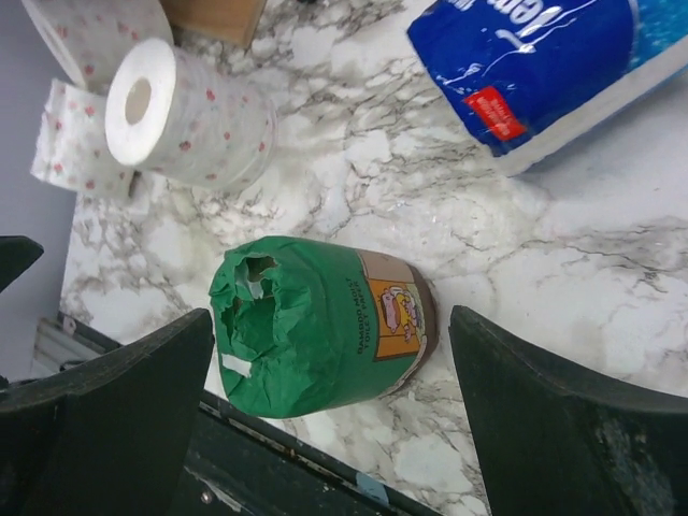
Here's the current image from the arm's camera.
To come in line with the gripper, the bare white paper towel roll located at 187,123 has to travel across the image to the right.
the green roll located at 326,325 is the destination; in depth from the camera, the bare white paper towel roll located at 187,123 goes closer
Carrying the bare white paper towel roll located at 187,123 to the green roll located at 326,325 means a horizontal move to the right in the frame.
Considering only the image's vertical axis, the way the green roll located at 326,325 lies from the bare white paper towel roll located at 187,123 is down.
